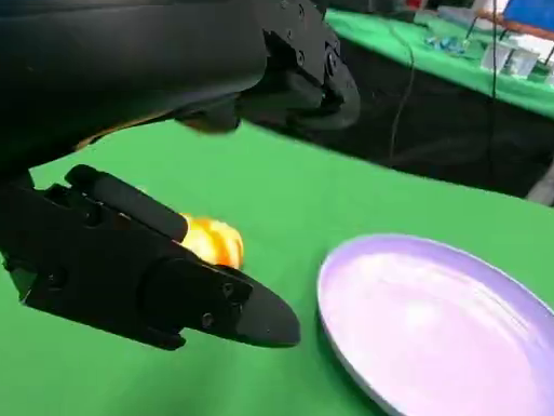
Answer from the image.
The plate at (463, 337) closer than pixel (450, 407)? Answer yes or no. no
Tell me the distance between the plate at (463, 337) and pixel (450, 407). 0.069m
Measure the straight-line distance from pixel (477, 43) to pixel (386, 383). 1.090m
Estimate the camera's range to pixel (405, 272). 0.370m
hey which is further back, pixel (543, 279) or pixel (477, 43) pixel (477, 43)
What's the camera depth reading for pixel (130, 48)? 0.062m
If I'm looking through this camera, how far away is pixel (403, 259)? 0.376m
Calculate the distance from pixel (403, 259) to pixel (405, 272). 0.012m
